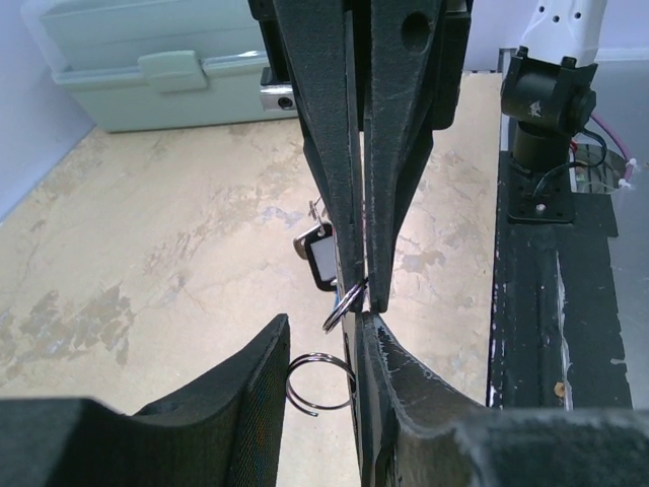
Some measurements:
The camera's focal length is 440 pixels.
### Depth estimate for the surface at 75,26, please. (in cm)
I'd estimate 63.9 centimeters.

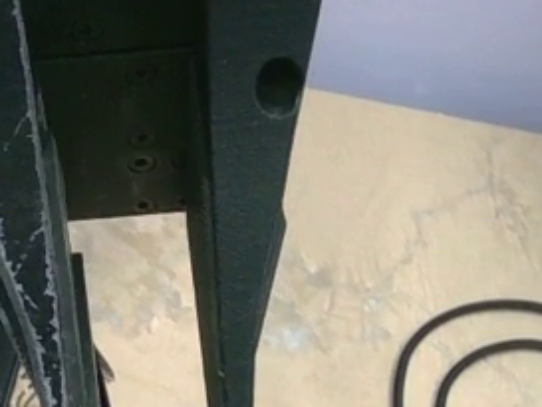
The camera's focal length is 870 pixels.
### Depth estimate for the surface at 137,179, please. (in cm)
I'd estimate 18.4 centimeters.

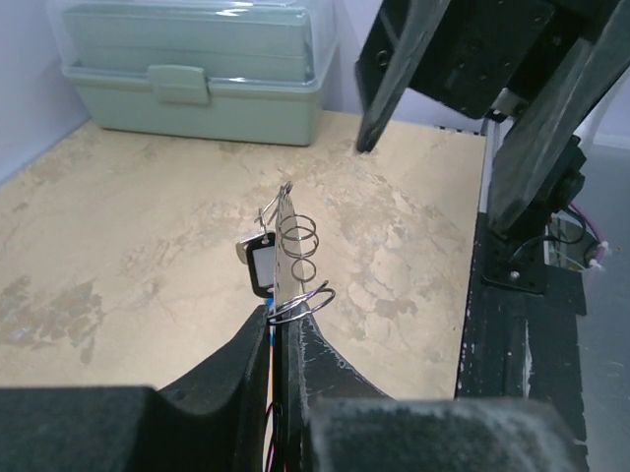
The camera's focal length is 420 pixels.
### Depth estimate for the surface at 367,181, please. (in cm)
I'd estimate 64.5 centimeters.

